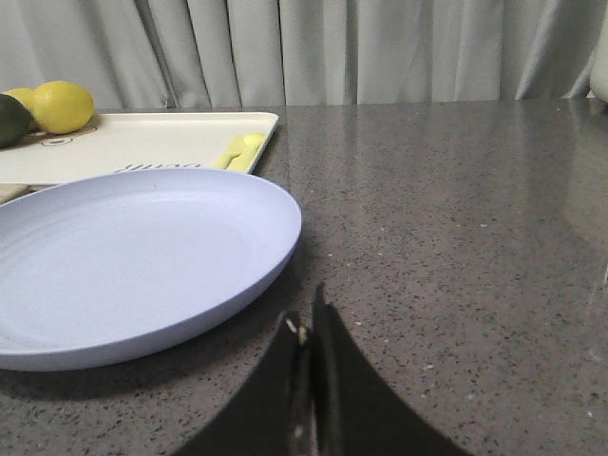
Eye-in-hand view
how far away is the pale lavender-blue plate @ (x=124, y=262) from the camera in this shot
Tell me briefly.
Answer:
Roughly 0.312 m.
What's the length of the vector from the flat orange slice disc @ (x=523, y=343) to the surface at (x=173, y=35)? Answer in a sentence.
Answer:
This photo doesn't show any flat orange slice disc.
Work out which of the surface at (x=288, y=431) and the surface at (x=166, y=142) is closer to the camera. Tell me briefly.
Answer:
The surface at (x=288, y=431), I think.
